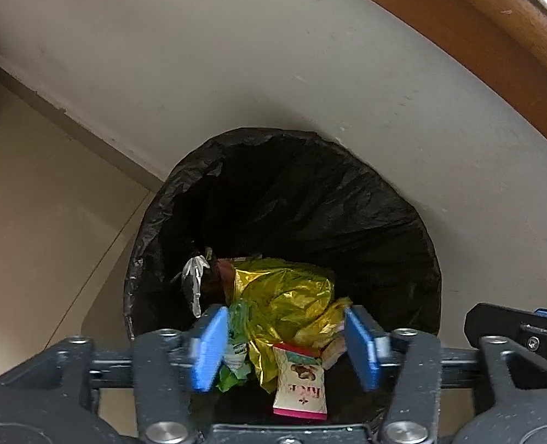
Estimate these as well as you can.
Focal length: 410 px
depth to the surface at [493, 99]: 0.22 metres
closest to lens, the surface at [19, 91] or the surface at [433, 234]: the surface at [433, 234]
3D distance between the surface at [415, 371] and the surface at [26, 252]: 0.73 metres
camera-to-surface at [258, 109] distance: 0.38 metres
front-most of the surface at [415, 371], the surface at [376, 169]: the surface at [415, 371]
